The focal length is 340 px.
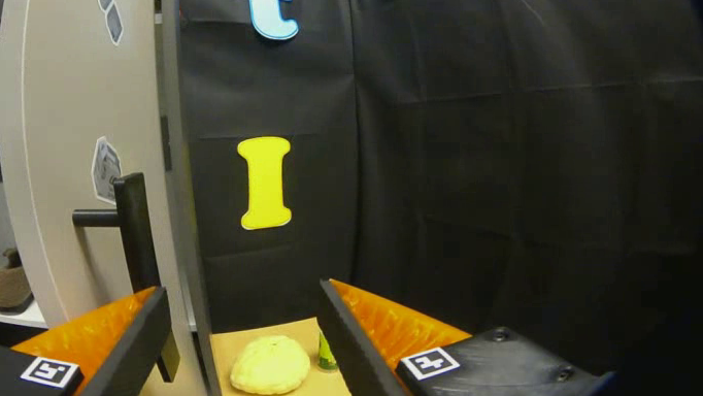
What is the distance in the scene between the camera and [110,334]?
8.7cm

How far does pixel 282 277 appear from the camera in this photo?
1143mm

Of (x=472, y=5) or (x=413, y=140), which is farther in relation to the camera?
(x=413, y=140)

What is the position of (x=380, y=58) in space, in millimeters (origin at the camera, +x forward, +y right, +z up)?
(1037, 129, 520)

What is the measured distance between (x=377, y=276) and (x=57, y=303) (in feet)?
3.986

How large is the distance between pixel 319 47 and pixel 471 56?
1.839ft

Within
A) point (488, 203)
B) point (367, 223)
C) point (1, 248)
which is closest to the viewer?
point (1, 248)

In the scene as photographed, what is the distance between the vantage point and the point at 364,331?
112mm

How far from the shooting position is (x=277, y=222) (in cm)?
107.9

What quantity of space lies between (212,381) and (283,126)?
0.853 m

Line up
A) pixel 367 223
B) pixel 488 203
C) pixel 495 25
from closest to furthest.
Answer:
pixel 495 25 < pixel 488 203 < pixel 367 223

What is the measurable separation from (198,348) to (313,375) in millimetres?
426

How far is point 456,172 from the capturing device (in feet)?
2.982

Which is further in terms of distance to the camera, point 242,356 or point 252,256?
point 252,256

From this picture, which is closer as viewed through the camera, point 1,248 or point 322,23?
point 1,248

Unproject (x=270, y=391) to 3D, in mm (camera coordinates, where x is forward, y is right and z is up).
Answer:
(614, -123, -500)

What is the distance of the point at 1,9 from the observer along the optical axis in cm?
24.6

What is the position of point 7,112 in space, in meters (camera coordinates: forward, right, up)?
(0.075, -0.137, 0.034)

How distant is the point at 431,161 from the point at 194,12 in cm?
89.1

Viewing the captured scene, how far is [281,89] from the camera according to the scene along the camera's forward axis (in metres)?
0.997

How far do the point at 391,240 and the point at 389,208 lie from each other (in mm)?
130

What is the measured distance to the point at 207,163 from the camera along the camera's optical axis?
35.30 inches

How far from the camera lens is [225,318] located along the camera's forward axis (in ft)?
3.389
